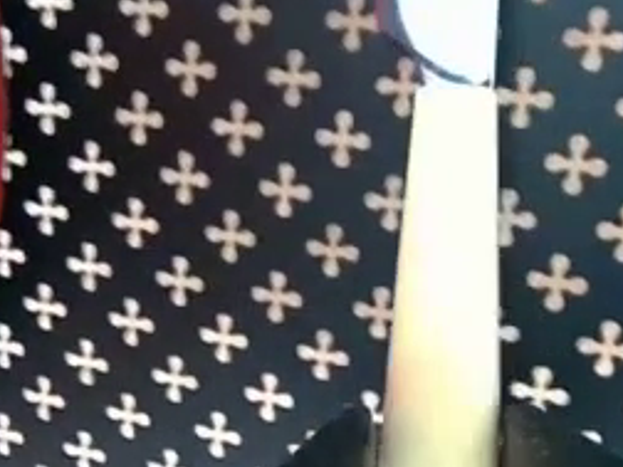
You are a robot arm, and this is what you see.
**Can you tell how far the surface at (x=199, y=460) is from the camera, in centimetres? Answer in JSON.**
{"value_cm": 12.9}

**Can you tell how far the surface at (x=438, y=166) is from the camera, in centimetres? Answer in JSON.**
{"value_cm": 10.7}

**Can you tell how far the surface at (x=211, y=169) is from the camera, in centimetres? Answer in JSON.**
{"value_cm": 12.1}

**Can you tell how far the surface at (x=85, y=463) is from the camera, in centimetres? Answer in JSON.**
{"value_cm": 13.6}

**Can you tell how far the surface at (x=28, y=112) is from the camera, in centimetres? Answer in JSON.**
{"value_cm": 13.0}

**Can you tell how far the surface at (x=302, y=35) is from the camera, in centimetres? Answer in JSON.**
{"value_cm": 11.4}

